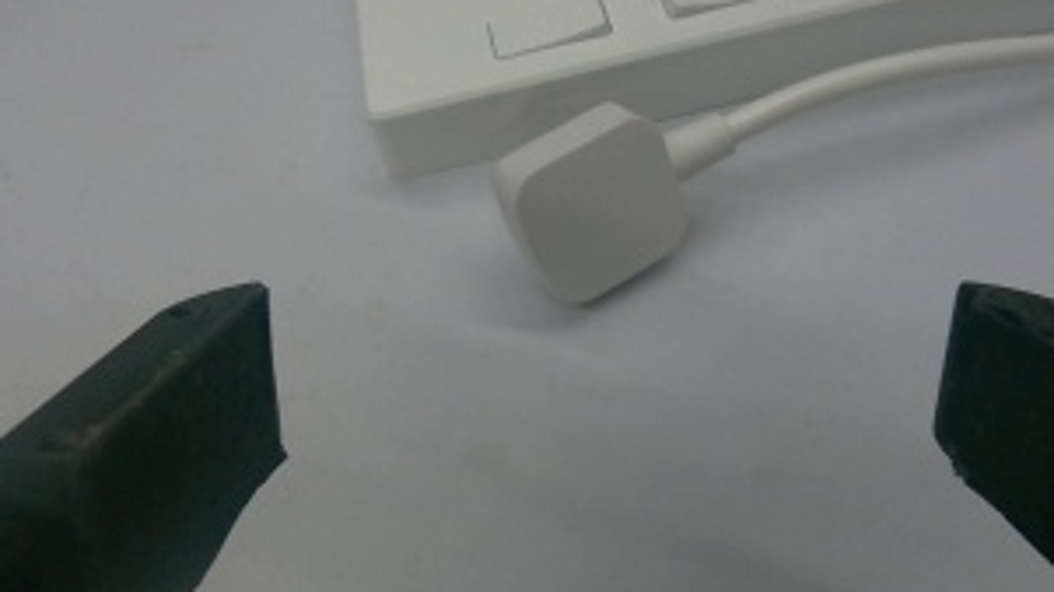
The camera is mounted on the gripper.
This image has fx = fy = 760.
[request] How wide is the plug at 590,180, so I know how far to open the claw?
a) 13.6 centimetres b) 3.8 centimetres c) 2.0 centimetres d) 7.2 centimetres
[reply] b
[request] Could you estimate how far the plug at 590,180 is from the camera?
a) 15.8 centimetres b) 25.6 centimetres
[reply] a
